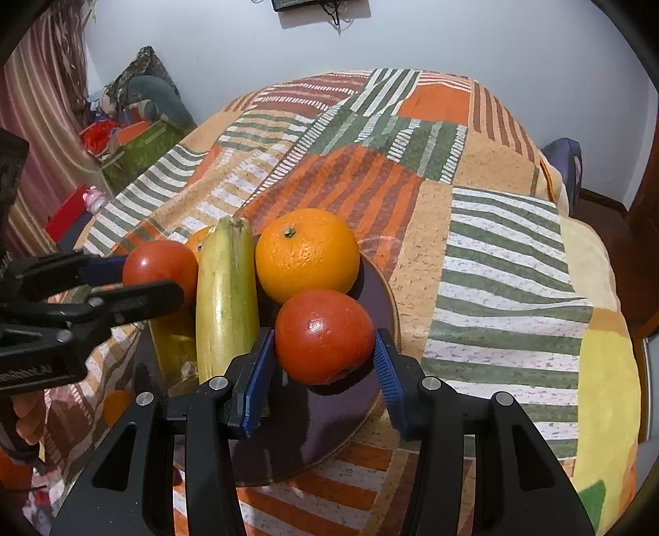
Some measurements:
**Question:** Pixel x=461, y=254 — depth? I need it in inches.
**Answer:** 6.8 in

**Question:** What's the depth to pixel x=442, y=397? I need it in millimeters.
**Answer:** 66 mm

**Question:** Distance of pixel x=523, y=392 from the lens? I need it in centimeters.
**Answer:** 10.6 cm

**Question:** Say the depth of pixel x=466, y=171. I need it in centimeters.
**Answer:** 26.8 cm

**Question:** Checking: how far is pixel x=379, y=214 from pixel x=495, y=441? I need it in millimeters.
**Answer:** 197 mm

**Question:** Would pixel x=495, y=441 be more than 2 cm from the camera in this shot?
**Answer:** yes

